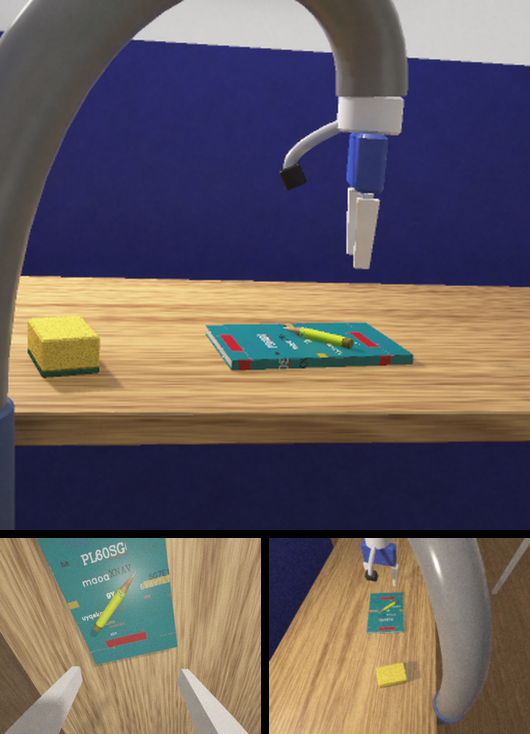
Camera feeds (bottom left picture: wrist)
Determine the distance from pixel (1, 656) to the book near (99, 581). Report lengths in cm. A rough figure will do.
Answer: They're about 149 centimeters apart.
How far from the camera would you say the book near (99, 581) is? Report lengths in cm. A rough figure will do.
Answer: Estimated at 15 centimeters.
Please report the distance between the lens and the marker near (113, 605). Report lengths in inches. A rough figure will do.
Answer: The marker near (113, 605) sits about 6 inches away.
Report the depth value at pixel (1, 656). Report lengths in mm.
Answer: Estimated at 1104 millimeters.
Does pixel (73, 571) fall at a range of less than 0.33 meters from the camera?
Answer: Yes.
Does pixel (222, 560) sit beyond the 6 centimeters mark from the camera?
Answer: Yes.
